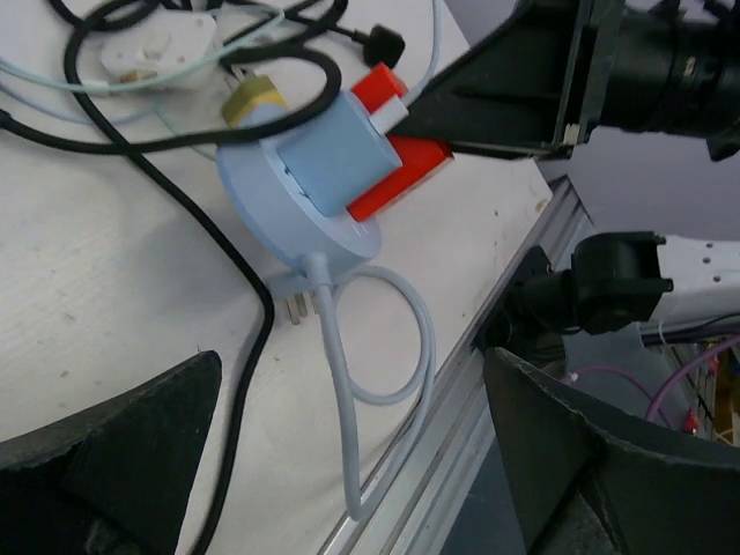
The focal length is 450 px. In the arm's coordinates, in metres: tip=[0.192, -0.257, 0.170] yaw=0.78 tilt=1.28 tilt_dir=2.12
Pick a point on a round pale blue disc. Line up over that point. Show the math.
Round pale blue disc: pixel (278, 214)
Going straight down, the gripper lands at: (190, 395)
Error right in the picture ≈ -0.008 m (measured parallel to the ground, though from here the point appears right of the landing spot)
Error up in the picture ≈ 0.070 m
Picture right, in the arm's axes = (cos(yaw), sin(yaw)) = (cos(0.78), sin(0.78)) = (0.711, 0.703)
Picture up, in the arm's axes = (-sin(yaw), cos(yaw)) = (-0.703, 0.711)
Move = error right * picture right + error up * picture up = -0.008 * (0.711, 0.703) + 0.070 * (-0.703, 0.711) = (-0.055, 0.044) m
New position = tip + move = (0.192, -0.257) + (-0.055, 0.044) = (0.137, -0.213) m
Distance to move = sqrt((-0.055)^2 + 0.044^2) = 0.070 m
Lined up before the move (within 0.02 m)? 0.070 >= 0.02, so no
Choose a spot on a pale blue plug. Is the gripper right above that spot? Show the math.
Pale blue plug: pixel (335, 156)
Going straight down, the gripper lands at: (190, 395)
Error right in the picture ≈ 0.008 m
Error up in the picture ≈ 0.098 m
Picture right, in the arm's axes = (cos(yaw), sin(yaw)) = (cos(0.78), sin(0.78)) = (0.711, 0.703)
Picture up, in the arm's axes = (-sin(yaw), cos(yaw)) = (-0.703, 0.711)
Move = error right * picture right + error up * picture up = 0.008 * (0.711, 0.703) + 0.098 * (-0.703, 0.711) = (-0.063, 0.075) m
New position = tip + move = (0.192, -0.257) + (-0.063, 0.075) = (0.129, -0.182) m
Distance to move = sqrt((-0.063)^2 + 0.075^2) = 0.098 m
Lined up (within 0.02 m)? 0.098 >= 0.02, so no
